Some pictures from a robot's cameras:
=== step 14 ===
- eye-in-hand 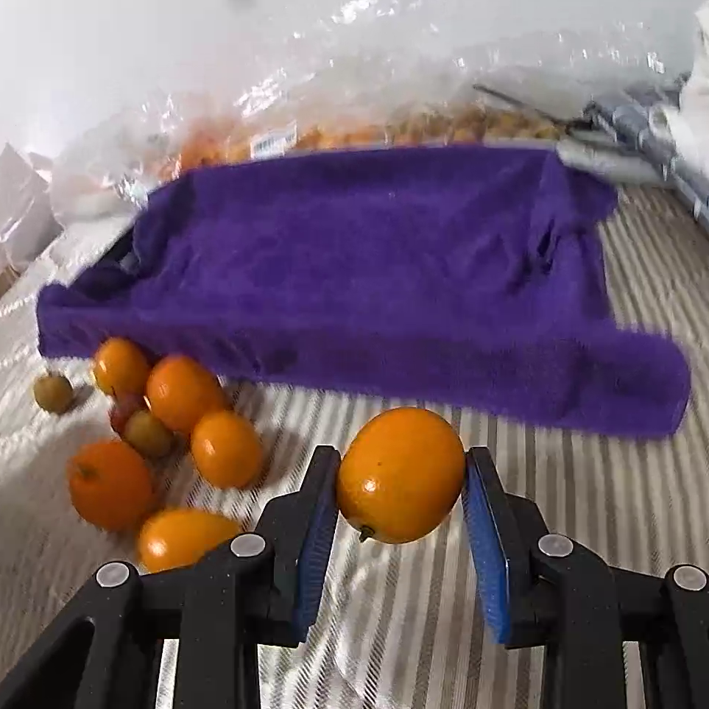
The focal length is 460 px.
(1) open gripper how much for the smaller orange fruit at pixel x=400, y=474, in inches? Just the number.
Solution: 1.2
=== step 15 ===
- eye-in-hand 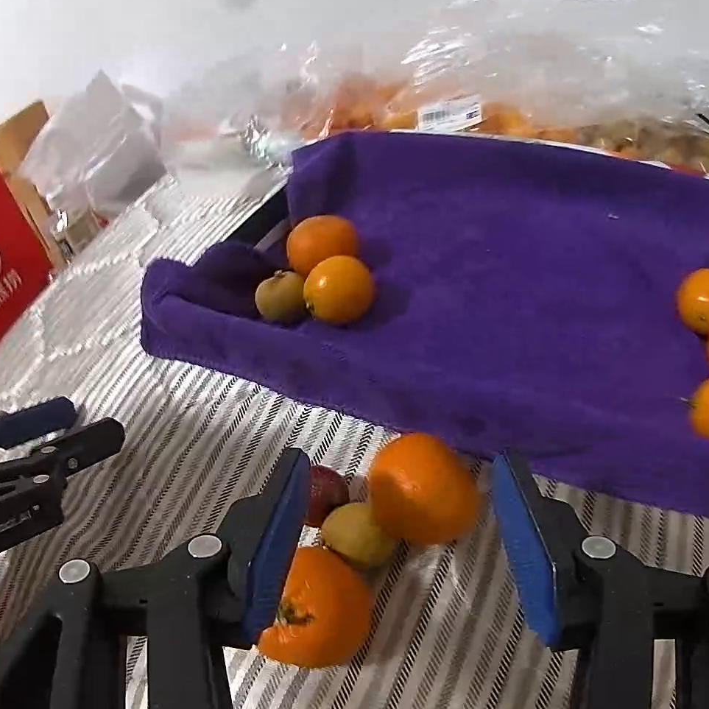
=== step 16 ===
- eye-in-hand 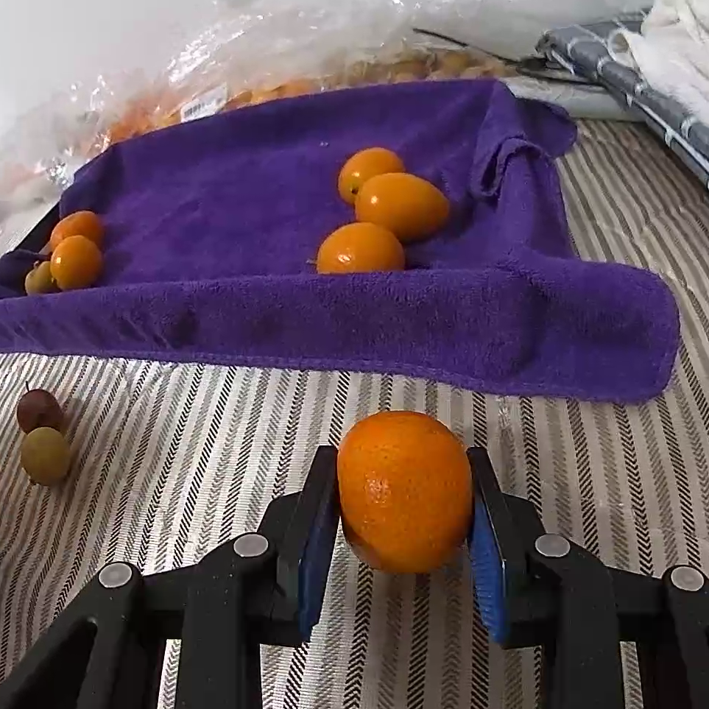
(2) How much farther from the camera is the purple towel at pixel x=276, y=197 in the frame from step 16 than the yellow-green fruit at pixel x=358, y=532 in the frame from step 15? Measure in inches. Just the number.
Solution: 4.3
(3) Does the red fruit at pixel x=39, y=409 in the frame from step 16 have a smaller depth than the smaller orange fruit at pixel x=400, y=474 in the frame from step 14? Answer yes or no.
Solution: No
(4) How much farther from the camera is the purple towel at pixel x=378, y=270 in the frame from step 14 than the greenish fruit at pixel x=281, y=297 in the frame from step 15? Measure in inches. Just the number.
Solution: 1.9
